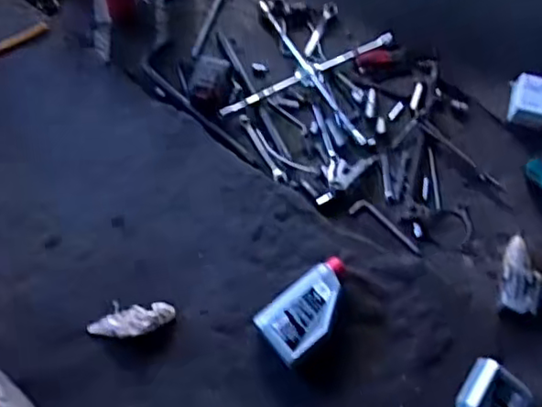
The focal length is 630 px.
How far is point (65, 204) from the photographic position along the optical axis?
152.9cm

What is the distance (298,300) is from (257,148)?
43.1 centimetres

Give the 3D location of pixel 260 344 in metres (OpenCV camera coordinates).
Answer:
(-0.023, 0.311, 1.398)

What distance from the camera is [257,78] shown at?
1.630 meters

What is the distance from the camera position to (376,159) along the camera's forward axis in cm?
153.9

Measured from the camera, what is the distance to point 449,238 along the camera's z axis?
1469 millimetres

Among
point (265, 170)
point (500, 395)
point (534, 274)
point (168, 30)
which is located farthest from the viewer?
point (168, 30)

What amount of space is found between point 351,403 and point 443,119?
748mm

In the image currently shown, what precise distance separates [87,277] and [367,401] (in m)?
0.690

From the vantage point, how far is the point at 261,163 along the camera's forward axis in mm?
1557

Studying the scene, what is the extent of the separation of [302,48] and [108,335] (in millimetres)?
865

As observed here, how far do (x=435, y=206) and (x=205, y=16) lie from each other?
78.9cm

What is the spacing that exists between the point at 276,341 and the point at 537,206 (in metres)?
0.739

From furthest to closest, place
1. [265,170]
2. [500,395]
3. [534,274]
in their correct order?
[265,170]
[534,274]
[500,395]

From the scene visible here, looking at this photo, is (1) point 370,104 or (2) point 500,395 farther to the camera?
(1) point 370,104

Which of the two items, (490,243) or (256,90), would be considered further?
(256,90)

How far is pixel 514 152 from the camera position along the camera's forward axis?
62.32 inches

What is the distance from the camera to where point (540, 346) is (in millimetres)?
1470

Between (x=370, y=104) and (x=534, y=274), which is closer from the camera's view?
(x=534, y=274)

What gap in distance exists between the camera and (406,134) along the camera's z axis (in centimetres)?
156.3

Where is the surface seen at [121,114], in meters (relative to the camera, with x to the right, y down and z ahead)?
(-0.375, -0.224, 1.598)

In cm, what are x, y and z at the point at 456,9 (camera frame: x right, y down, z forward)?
(54.6, -57.1, 184.1)

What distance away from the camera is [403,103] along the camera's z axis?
1.600 metres
